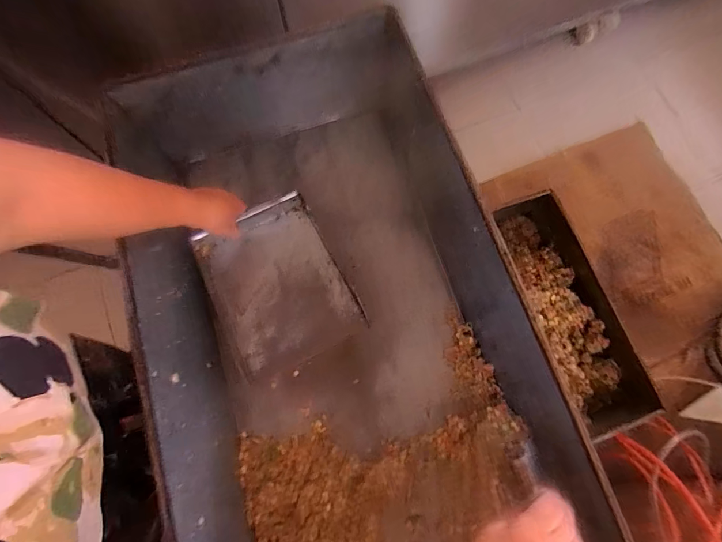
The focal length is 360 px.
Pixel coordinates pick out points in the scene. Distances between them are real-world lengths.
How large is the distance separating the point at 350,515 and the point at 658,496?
20.81 inches

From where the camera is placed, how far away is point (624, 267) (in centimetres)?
145.8

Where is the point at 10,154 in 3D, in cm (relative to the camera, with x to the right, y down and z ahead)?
(-29.1, -9.7, 30.2)

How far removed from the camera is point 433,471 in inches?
21.98

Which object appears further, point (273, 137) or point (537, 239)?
point (537, 239)

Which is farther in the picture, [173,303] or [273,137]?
[273,137]

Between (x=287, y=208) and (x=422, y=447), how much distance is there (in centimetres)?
46.0

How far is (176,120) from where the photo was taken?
1.944 ft

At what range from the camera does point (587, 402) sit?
671mm

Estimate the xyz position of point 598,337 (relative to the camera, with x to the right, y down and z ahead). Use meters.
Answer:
(0.438, 0.122, 0.673)

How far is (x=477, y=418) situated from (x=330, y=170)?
0.52m

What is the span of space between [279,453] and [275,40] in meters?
0.61

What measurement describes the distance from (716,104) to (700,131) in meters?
0.13

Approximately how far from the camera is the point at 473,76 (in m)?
1.89

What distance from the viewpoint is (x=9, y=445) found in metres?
0.24

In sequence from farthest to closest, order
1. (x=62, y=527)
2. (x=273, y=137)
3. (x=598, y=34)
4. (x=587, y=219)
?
(x=598, y=34), (x=587, y=219), (x=273, y=137), (x=62, y=527)

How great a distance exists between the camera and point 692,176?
184.3 cm

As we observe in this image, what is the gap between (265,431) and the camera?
0.58 metres

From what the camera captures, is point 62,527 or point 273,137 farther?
point 273,137

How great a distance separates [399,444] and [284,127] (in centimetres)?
59.1

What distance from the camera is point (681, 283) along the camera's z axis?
1354 mm

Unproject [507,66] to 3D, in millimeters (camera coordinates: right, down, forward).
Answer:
(741, -1035, 1842)

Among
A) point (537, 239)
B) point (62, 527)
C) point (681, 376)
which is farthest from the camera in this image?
point (681, 376)
